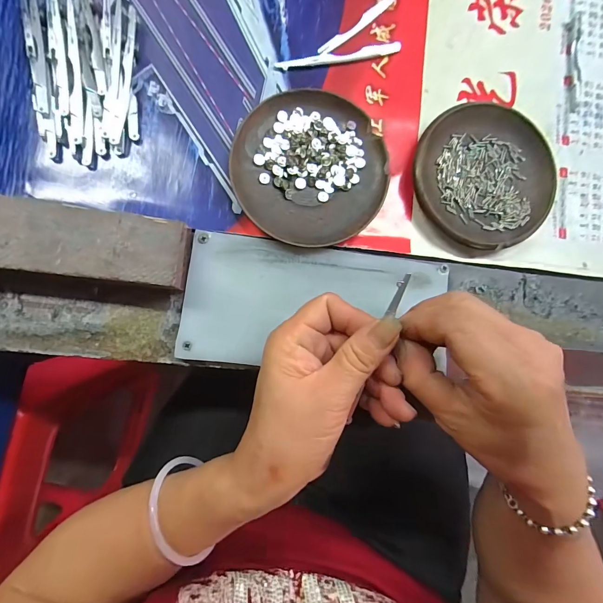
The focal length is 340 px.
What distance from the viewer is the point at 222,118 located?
0.860 ft

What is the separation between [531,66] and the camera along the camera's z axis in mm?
294

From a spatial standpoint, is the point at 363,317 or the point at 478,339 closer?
the point at 478,339

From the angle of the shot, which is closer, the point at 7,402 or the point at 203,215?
the point at 203,215

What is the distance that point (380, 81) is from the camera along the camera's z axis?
0.277m

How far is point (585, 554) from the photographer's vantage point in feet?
0.799

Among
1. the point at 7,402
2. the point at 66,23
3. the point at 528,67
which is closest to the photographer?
the point at 66,23

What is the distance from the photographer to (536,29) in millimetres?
295

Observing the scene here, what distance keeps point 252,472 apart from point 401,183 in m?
0.236

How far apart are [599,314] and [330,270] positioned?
0.234 meters

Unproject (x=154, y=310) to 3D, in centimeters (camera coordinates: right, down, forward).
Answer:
(-10.8, 0.6, 25.0)

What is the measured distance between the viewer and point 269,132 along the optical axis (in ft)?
0.833

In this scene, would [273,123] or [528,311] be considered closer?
[273,123]

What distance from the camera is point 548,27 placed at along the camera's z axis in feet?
0.974

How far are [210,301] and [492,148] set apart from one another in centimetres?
25.6

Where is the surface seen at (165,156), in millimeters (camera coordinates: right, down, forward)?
(-103, -109, 256)

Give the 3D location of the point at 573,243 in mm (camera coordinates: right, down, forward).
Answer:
(228, -49, 284)

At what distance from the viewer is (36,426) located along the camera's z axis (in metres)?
0.422

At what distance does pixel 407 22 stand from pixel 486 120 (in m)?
0.106

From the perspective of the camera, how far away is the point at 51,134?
0.803 ft

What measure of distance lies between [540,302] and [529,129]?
140 mm

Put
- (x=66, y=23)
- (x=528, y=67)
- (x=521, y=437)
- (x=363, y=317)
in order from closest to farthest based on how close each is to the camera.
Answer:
(x=521, y=437)
(x=363, y=317)
(x=66, y=23)
(x=528, y=67)

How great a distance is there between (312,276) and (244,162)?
0.320 ft
